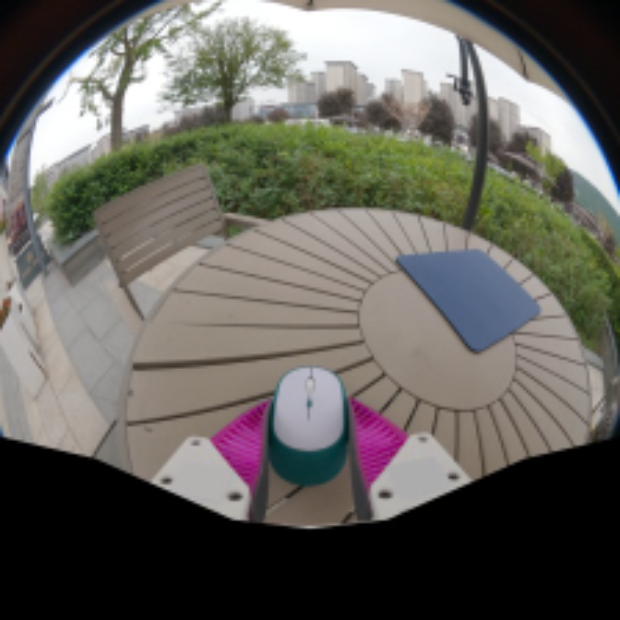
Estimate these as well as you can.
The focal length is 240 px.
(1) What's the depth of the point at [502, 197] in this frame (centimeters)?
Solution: Roughly 120.8 centimeters.
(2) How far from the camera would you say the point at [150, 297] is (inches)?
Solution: Its depth is about 58.4 inches.
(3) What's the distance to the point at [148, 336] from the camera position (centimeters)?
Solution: The point at [148, 336] sits about 25.2 centimeters away.
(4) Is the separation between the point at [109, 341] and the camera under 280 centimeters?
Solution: yes
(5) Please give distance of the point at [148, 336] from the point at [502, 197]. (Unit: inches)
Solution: The distance is about 82.1 inches.
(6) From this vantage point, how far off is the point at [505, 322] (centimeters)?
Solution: That's 26.7 centimeters.
